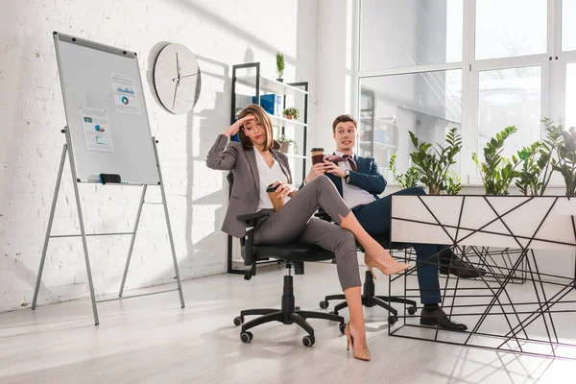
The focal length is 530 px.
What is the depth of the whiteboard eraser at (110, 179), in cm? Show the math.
Endpoints: (99, 179), (120, 177)
Real size ≈ 11.5 cm
Apparent size = √((120 - 99)² + (179 - 177)²) = 21 px
Depth = focal length × real size / apparent size = 530 × 11.5 / 21 = 290.2 cm
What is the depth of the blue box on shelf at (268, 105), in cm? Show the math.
Endpoints: (252, 101), (282, 101)
Real size ≈ 27.2 cm
Apparent size = 282 - 252 = 30 px
Depth = focal length × real size / apparent size = 530 × 27.2 / 30 = 480.5 cm
